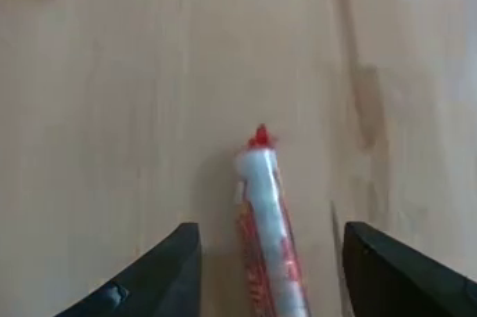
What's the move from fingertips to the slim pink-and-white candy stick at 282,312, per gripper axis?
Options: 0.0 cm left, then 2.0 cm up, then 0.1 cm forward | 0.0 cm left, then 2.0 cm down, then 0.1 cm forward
0.0 cm left, then 2.0 cm down, then 0.1 cm forward
